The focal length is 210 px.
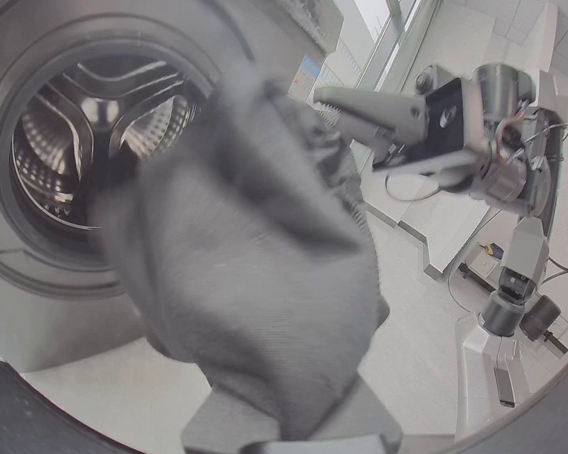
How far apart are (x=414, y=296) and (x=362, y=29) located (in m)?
2.05

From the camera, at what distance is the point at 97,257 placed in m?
0.26

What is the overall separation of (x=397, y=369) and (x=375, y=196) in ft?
6.61

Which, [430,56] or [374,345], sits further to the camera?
[430,56]

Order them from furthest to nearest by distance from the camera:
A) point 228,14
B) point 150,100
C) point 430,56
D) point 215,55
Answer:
point 430,56 > point 150,100 > point 215,55 > point 228,14

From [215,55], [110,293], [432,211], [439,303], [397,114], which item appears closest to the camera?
[397,114]

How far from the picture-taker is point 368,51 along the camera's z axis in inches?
58.55

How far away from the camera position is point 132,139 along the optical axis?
17.00 inches

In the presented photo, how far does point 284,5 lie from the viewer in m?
0.19

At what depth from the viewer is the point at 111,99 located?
0.32 meters

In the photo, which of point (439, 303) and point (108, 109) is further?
point (439, 303)

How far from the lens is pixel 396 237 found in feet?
6.88

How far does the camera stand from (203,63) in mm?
201

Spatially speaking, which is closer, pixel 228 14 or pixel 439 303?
pixel 228 14

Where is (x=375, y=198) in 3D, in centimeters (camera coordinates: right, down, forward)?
(109.2, -32.3, 238.2)

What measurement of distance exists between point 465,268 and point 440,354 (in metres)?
1.61

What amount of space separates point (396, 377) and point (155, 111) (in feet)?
3.85

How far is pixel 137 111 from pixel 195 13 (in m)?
0.35

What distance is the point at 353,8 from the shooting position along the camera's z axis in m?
0.96

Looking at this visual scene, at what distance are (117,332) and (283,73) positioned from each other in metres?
0.62

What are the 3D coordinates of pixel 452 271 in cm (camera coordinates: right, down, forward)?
(143.4, 43.4, 153.5)

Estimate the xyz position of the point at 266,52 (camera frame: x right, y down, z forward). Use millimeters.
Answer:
(-26, -249, 241)

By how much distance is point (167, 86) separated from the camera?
40.5 centimetres
